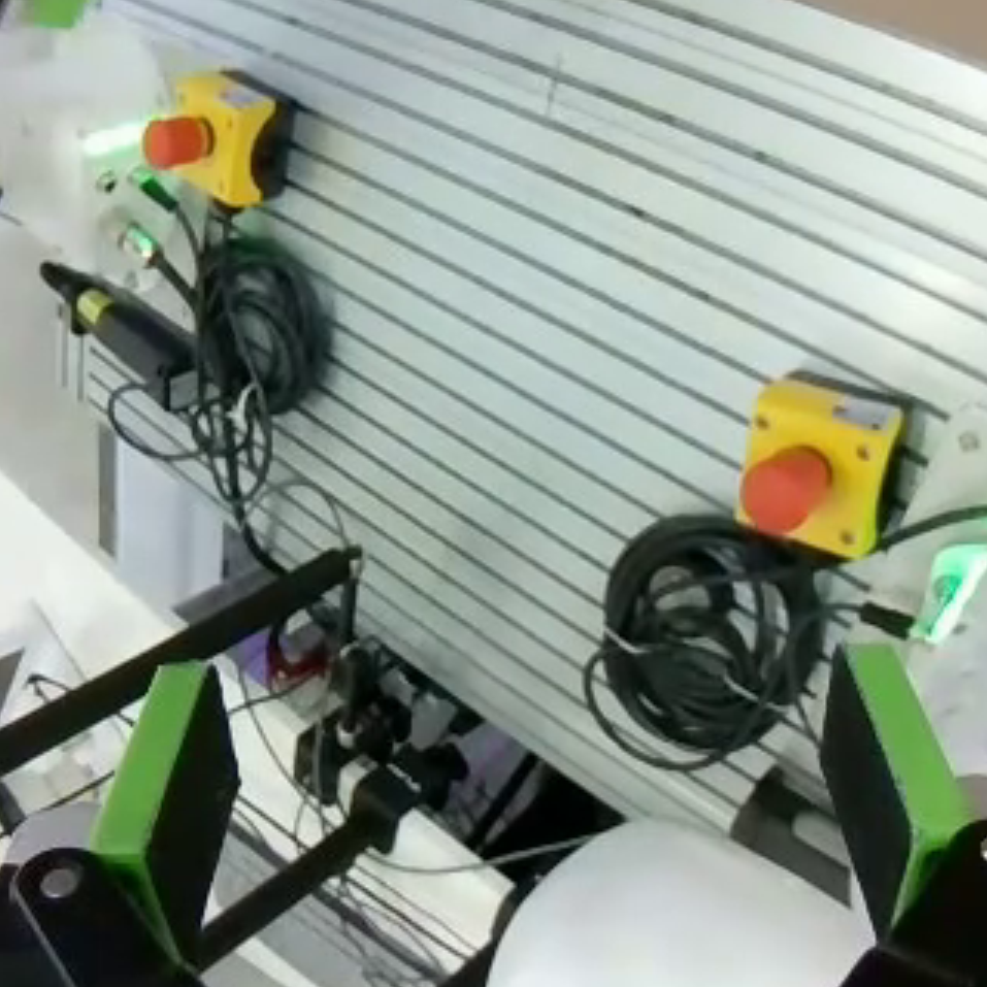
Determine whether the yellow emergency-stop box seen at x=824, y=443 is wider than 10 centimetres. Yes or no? no
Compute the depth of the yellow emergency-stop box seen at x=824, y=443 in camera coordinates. I'd say 564 millimetres.
